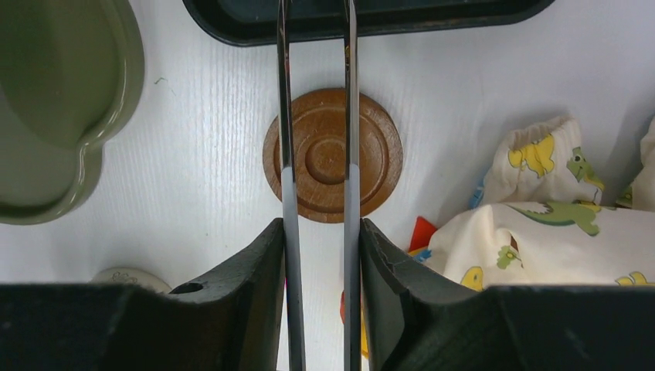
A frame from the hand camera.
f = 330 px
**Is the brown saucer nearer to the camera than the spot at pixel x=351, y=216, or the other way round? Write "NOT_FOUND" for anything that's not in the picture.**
spot at pixel x=351, y=216

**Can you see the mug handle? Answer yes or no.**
no

